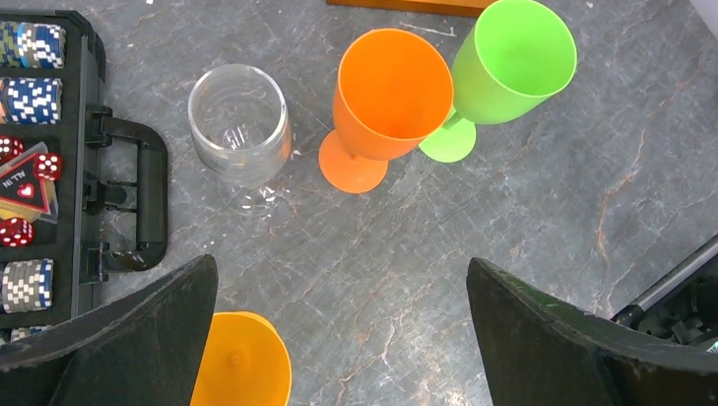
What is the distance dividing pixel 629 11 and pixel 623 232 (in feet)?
0.989

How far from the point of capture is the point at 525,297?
0.348 ft

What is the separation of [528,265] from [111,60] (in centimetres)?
48.7

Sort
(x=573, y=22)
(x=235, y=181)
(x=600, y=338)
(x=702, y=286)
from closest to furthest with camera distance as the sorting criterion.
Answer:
(x=600, y=338) < (x=235, y=181) < (x=702, y=286) < (x=573, y=22)

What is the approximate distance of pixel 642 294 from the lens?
49.0 cm

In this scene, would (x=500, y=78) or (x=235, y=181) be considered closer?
(x=235, y=181)

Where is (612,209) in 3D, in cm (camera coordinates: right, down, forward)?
(29.7, 0.8, 50.3)

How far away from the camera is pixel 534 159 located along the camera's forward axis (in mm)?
497

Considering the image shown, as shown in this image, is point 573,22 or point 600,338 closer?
point 600,338

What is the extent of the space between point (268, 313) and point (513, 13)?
33.7cm

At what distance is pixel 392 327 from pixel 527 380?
1.097 feet

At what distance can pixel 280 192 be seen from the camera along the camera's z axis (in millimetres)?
431

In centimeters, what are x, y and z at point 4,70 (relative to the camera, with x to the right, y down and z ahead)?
(-30.0, -11.2, 35.2)

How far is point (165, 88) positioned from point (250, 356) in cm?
30.0

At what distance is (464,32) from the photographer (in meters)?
0.516

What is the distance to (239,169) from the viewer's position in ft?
0.896

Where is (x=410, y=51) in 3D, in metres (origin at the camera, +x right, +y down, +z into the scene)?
(0.037, -0.111, 0.317)

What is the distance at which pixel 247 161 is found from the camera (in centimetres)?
26.3

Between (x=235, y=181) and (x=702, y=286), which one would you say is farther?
(x=702, y=286)

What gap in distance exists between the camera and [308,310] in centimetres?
41.2

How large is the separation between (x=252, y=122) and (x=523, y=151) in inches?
13.12

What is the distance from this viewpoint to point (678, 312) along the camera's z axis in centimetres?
48.0

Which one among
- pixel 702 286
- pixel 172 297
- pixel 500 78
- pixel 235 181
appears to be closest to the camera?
pixel 172 297
